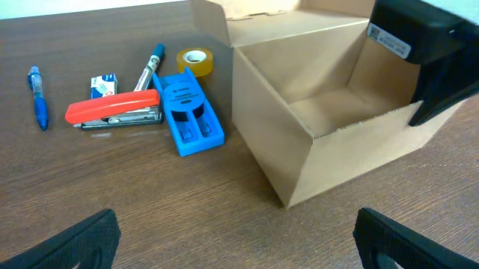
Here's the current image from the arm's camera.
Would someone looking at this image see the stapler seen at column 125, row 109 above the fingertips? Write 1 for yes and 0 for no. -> 1
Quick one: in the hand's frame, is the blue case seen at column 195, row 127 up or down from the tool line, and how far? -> down 41 mm
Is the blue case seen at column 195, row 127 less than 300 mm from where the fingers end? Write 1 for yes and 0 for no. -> 1
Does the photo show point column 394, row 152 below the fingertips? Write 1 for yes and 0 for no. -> 0
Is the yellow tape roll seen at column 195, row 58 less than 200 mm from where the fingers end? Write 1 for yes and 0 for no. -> 0
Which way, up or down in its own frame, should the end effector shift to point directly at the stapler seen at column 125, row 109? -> down
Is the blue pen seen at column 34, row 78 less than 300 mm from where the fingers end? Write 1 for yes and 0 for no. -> 0
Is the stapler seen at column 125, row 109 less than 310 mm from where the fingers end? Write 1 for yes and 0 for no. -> 1
